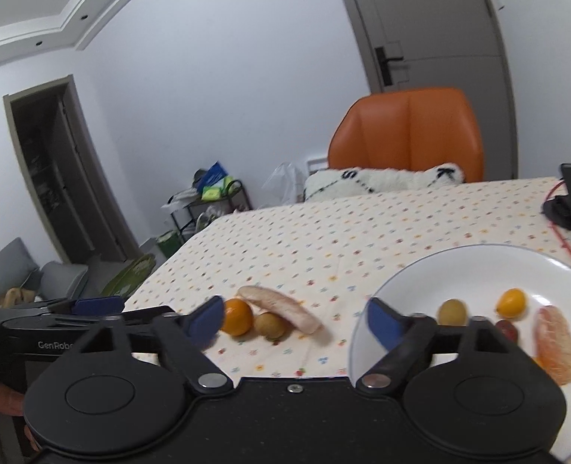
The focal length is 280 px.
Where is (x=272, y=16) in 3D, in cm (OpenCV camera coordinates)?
(-9.6, -132.6, 133.7)

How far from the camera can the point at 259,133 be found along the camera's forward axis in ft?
5.848

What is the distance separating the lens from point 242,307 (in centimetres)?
26.1

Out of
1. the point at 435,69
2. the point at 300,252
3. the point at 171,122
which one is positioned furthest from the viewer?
the point at 171,122

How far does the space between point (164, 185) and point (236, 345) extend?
92.21 inches

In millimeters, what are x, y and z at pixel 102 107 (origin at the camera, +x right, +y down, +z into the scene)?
(-1802, -1212, 2091)

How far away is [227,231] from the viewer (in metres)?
0.528

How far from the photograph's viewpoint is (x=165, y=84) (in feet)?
5.882

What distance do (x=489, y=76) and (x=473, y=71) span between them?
0.103 meters

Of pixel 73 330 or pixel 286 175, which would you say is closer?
pixel 73 330

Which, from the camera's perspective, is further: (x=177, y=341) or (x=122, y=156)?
(x=122, y=156)

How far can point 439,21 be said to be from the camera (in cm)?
103.0

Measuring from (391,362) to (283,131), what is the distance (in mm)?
1798

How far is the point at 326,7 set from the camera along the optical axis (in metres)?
1.218

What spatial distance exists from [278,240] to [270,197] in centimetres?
158.9

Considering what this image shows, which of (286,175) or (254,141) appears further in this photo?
(254,141)

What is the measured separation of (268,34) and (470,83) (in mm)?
1245

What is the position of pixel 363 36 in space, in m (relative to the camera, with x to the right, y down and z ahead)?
(0.429, -1.108, 1.241)

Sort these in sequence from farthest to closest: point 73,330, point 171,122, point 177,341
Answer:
point 171,122 → point 73,330 → point 177,341

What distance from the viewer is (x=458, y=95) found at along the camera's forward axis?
0.545 m

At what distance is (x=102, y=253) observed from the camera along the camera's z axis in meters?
2.830

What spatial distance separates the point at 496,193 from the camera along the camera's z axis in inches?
13.63

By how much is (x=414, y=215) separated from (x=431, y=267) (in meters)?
0.172
